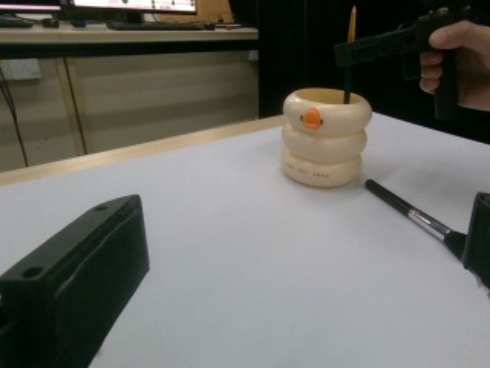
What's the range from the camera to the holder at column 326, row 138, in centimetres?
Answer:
about 36.2 cm
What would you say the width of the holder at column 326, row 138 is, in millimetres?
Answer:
about 97 mm
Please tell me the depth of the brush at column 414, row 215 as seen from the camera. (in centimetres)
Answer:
about 33.6 cm
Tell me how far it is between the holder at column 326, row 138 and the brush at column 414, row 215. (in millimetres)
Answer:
about 120 mm
